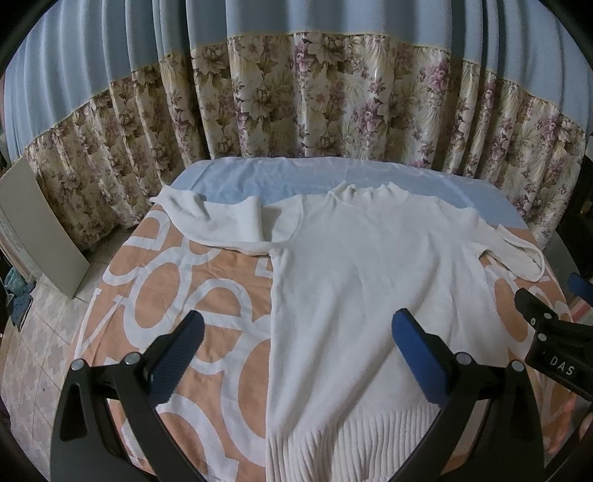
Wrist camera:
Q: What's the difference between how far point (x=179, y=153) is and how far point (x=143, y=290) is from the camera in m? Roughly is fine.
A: 0.57
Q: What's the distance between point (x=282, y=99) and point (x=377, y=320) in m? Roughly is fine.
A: 0.79
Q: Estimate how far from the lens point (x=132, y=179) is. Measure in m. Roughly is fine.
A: 0.97
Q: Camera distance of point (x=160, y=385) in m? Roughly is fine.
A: 0.06
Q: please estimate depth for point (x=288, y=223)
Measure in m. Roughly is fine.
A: 0.42
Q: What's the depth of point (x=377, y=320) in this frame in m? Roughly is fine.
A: 0.28
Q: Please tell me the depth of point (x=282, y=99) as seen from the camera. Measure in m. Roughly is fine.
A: 0.72
